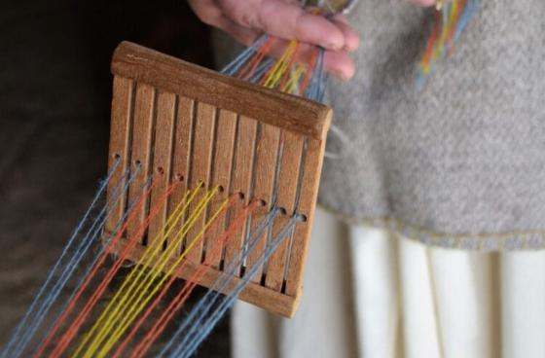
Is the wooden rigid heddle nearer the camera than point 527,188, or is it the reverse?
I'd say the wooden rigid heddle.
Tell me how far into the scene the carved wooden edge @ 220,89 sits, measured from the camera.
Approximately 0.715 metres.
I'm wondering how far the wooden rigid heddle @ 222,159 is from the carved wooden edge @ 220,89.
About 0.042 metres apart.
What's the camera depth reading for point 253,16?
I'd say 0.840 metres.
the depth at point 225,224?
Somewhere near 0.750 metres.
